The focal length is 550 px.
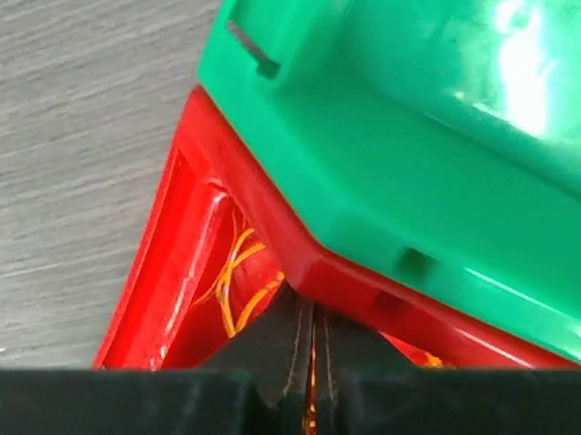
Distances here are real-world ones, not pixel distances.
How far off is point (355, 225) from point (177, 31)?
0.096 metres

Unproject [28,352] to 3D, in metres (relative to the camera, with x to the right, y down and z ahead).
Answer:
(-0.107, 0.055, 0.229)

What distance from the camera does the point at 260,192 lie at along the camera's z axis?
0.110m

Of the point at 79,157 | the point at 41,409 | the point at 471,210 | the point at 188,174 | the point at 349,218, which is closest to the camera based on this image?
the point at 41,409

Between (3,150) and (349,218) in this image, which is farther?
(3,150)

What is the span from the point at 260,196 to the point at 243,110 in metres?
0.021

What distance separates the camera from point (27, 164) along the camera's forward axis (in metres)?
0.188

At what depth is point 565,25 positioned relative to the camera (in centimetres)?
14.2

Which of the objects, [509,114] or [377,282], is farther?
[509,114]

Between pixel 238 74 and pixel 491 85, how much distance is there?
0.077m

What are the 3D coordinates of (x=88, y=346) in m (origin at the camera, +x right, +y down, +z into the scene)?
(-0.081, 0.052, 0.223)

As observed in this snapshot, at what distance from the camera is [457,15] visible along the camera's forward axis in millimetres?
146

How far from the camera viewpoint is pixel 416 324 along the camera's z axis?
99 mm

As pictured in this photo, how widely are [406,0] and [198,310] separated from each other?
0.105 m

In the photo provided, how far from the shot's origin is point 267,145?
0.363 ft

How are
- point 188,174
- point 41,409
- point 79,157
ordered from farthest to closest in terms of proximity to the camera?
point 79,157 → point 188,174 → point 41,409

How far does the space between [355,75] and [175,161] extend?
0.057 m

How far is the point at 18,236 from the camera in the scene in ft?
0.665

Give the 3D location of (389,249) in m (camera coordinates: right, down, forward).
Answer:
(0.018, 0.006, 0.096)

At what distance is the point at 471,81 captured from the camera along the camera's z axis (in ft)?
0.501

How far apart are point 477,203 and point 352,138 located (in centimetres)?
3.2

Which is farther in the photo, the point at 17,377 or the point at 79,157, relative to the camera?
the point at 79,157

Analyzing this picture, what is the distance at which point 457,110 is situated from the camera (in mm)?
157
